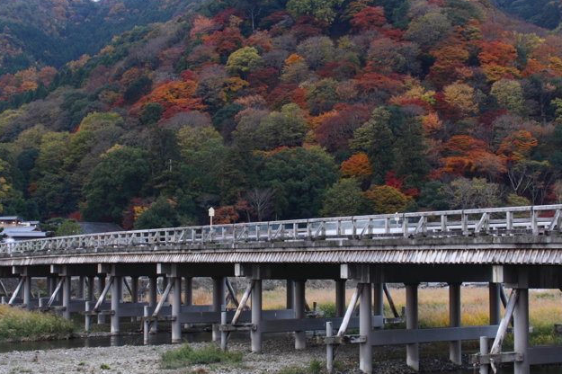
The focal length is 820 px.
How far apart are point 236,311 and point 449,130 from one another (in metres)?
51.0

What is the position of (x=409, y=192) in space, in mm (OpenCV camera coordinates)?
(10976, 500, 69627)

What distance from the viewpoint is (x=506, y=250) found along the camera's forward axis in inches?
793

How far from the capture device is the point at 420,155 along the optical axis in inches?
2819

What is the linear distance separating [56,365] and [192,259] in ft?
25.9

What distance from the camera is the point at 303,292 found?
107 feet

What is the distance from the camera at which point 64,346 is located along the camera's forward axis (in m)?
36.0

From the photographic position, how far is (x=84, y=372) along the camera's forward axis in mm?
26173

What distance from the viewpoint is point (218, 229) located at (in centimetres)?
3405

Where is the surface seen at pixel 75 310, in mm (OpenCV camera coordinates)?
(-11466, 6916, 45702)

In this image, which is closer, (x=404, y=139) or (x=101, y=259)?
(x=101, y=259)

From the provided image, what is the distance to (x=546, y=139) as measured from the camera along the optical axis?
2870 inches

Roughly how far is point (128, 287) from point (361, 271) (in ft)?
103

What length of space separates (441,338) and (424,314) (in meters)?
12.6

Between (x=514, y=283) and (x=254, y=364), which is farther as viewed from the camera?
(x=254, y=364)

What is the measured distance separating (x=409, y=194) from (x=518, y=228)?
161 ft

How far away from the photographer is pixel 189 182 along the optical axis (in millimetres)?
79129

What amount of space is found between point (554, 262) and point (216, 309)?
2207 centimetres

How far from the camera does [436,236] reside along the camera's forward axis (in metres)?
22.2

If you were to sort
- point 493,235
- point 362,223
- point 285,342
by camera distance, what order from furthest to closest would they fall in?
1. point 285,342
2. point 362,223
3. point 493,235

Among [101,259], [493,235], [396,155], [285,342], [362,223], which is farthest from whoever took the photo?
[396,155]

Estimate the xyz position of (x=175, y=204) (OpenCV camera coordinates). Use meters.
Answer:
(-9.91, 1.65, 76.90)
